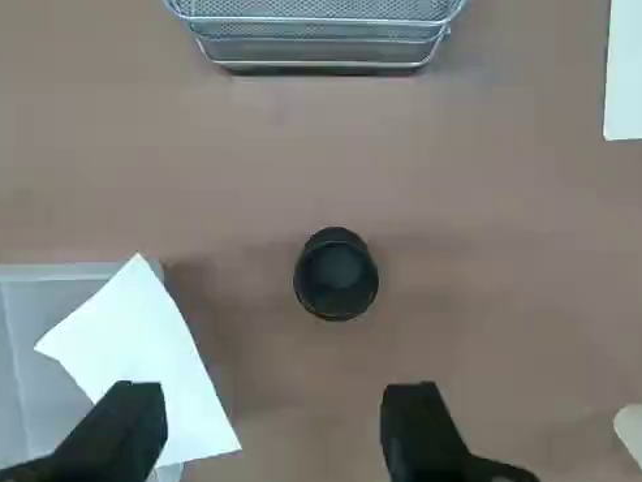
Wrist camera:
What's the depth of point (x=268, y=65) in this frame? ~562 millimeters
Tell me how far into the scene point (x=568, y=336) sits, measured from the camera. ~641 millimeters
So how far away from us is point (x=465, y=216) in this picture? ~612 millimeters
How far away does point (x=113, y=319) sit from the point where this was shot? ~548 millimeters
From this vantage point, how far off is point (x=556, y=459)? ~677 millimeters
